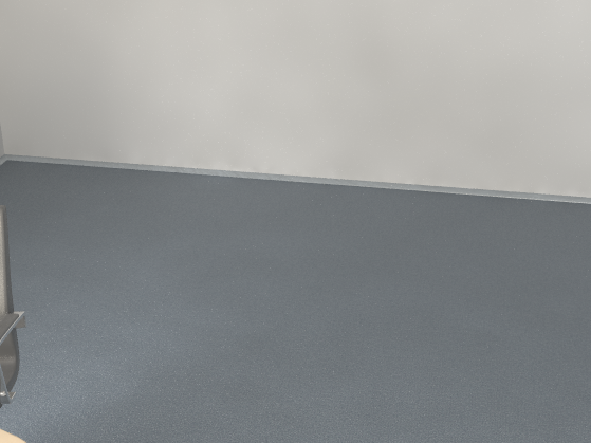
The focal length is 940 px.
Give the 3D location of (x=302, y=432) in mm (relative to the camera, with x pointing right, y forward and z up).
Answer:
(30, 3726, -849)

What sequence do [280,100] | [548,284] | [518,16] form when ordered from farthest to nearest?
[280,100], [518,16], [548,284]

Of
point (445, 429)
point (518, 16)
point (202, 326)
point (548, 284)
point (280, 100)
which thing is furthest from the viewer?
point (280, 100)

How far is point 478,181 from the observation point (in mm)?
6025

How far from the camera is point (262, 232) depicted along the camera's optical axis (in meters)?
5.49

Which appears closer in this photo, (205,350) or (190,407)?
(190,407)

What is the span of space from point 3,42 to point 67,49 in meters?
0.45

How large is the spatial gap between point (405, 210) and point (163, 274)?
5.36 ft

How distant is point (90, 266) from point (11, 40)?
2.02 meters

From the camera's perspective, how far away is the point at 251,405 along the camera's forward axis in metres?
3.90

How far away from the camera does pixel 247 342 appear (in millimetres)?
4364

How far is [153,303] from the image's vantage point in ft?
15.4

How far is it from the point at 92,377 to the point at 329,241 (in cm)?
180

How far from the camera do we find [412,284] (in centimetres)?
490

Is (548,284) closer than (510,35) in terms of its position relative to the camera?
Yes

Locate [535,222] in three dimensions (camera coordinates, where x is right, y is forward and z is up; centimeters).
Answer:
(143, 565, -1)

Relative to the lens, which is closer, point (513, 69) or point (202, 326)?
point (202, 326)

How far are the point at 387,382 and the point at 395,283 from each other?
36.6 inches

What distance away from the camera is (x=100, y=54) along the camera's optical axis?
20.2 ft

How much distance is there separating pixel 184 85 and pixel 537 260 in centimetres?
252

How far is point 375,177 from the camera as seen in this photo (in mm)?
6143

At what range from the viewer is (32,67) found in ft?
20.6

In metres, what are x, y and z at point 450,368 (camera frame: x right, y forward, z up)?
(0.69, 4.17, -0.66)
